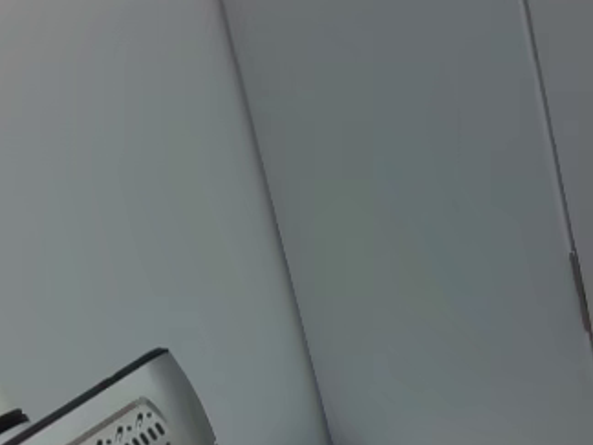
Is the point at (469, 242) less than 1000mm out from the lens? Yes.
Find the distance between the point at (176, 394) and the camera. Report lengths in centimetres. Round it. Approx. 42cm.
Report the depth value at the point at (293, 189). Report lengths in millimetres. Approx. 912mm.
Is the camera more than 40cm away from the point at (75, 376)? Yes.
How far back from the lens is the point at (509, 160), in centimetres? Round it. Approx. 65cm.
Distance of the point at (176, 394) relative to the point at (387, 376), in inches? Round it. Approx. 18in.
